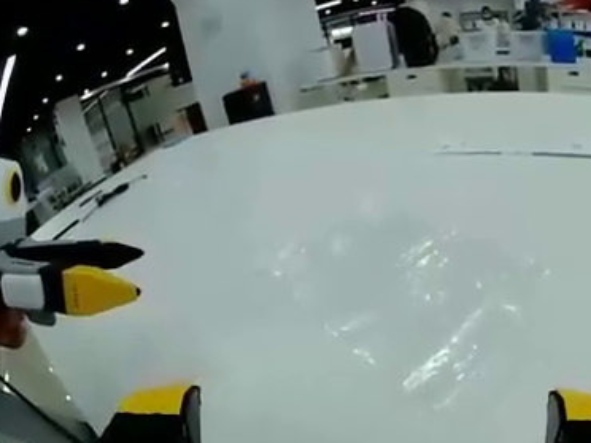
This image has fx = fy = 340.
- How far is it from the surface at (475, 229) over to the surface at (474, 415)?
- approx. 21.2 cm
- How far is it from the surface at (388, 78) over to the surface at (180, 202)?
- approx. 214.1 cm
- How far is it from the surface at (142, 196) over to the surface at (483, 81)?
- approx. 411.5 cm
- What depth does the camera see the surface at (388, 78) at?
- approx. 233.0 cm
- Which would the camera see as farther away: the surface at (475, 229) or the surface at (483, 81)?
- the surface at (483, 81)
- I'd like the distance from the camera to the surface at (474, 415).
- approx. 15.4 cm
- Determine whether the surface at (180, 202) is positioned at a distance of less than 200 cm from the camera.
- yep
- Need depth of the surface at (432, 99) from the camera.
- approx. 96.7 cm
